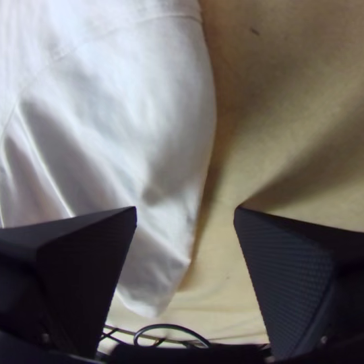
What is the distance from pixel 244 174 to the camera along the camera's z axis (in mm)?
104

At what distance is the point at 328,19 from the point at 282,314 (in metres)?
0.113

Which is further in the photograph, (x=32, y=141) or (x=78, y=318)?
(x=32, y=141)

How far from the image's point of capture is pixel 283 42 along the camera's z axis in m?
0.069

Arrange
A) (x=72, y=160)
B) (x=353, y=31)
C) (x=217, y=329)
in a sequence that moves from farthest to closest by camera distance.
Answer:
(x=217, y=329)
(x=72, y=160)
(x=353, y=31)

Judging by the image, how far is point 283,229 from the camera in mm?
71

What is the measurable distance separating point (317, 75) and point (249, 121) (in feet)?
0.114

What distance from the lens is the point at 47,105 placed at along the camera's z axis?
111 mm

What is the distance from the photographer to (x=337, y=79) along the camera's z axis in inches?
2.76

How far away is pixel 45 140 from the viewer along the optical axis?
0.124 metres

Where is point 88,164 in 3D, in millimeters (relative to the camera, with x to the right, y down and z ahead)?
(-54, -9, 126)

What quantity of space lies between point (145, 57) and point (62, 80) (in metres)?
0.051

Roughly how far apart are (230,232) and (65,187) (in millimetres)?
106

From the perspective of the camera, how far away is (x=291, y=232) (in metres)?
0.067

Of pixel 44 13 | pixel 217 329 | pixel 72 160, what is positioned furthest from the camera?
pixel 217 329

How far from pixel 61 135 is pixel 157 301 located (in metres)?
0.133

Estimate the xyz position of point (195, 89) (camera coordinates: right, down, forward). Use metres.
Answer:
(0.005, -0.036, 0.085)

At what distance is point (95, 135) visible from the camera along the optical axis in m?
0.112

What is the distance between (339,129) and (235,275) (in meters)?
0.112

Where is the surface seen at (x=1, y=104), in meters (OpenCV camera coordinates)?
(-0.130, -0.050, 0.122)

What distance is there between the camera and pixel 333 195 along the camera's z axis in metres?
0.097

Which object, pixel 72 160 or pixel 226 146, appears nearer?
pixel 226 146

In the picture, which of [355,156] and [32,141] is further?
[32,141]
